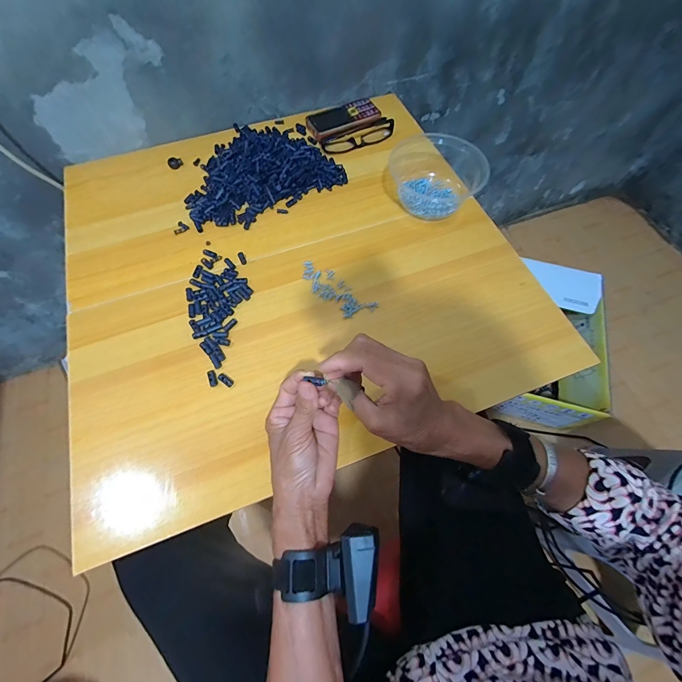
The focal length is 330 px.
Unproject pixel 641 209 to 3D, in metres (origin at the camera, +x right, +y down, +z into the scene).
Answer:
(1.067, -0.465, 1.157)

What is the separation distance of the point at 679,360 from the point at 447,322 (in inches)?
40.60

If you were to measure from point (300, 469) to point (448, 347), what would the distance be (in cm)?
22.8

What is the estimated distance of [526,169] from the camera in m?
0.92

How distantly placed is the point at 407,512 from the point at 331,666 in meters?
0.22

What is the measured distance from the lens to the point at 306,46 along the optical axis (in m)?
0.51

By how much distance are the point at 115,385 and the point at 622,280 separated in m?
1.37

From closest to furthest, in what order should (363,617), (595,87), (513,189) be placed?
(363,617)
(595,87)
(513,189)

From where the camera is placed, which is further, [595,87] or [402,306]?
[595,87]

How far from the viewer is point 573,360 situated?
39.4 centimetres

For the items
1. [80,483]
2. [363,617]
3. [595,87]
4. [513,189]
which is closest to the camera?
[363,617]

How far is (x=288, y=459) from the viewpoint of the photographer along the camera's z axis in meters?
0.29

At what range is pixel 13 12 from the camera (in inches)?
15.37

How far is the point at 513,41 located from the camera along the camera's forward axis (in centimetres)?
62.4

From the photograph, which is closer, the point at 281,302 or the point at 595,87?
the point at 281,302

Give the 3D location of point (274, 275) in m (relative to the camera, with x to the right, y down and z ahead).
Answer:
(-0.091, -0.088, 0.441)

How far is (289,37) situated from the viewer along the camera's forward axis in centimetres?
49.1

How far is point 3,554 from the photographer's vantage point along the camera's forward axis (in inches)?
29.20

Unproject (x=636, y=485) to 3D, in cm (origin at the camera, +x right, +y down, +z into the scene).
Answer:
(25.9, 12.7, 28.6)

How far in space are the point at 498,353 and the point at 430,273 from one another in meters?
0.14

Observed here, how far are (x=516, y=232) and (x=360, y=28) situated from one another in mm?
826

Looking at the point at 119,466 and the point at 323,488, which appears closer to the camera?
the point at 323,488

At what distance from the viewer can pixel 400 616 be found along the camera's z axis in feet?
1.39
